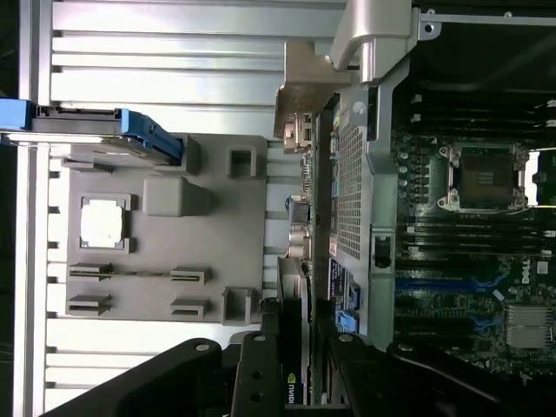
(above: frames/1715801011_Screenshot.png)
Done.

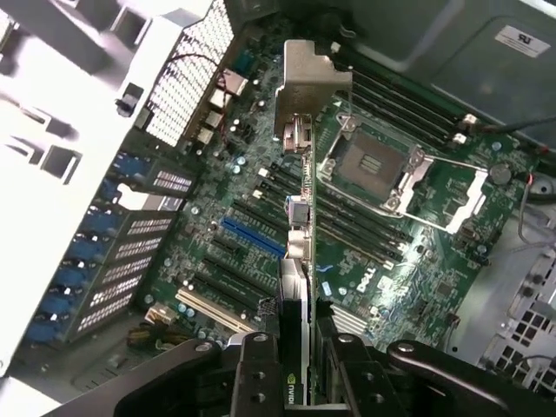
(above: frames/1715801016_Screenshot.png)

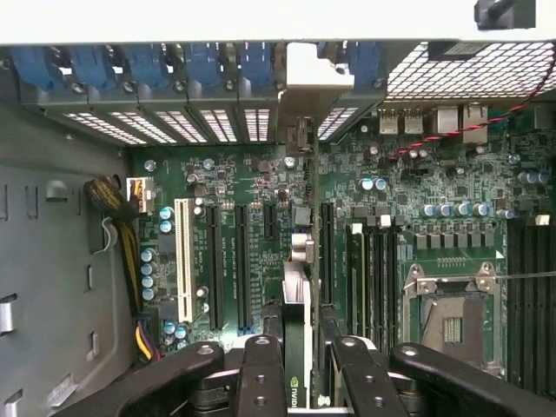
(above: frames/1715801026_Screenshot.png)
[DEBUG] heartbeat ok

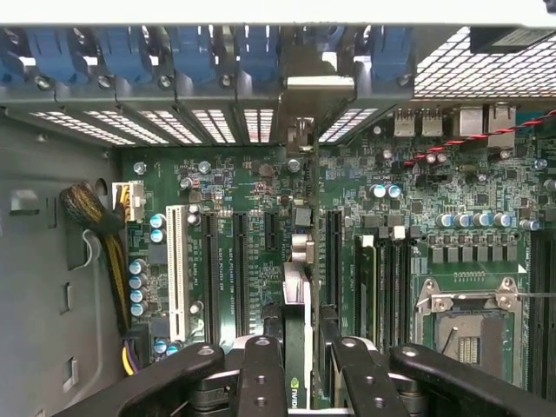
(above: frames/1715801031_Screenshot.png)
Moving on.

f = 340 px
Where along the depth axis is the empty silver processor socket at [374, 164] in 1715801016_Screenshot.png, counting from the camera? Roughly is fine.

0.33 meters

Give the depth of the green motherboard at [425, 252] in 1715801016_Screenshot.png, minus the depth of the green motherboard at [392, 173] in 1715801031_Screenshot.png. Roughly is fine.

0.10 meters

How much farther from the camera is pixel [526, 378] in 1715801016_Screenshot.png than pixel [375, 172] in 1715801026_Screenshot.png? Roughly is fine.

0.05 meters

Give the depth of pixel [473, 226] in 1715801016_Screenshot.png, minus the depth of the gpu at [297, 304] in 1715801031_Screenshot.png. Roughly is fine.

0.19 meters

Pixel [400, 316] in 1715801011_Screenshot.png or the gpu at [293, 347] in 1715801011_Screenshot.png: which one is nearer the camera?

The gpu at [293, 347] in 1715801011_Screenshot.png

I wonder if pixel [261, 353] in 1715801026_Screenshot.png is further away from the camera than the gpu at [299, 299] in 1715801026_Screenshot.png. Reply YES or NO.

NO

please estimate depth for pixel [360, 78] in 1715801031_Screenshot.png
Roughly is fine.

0.12 meters

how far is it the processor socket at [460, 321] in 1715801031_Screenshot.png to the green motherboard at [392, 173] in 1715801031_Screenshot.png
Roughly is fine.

0.11 meters

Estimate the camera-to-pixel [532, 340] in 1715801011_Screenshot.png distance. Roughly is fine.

0.36 meters

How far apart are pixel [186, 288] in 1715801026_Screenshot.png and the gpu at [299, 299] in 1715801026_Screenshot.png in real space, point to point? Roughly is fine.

0.12 meters

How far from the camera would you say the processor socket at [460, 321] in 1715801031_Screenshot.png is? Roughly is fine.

0.23 meters

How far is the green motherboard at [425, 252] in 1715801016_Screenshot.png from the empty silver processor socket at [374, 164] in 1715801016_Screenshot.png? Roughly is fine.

0.10 meters

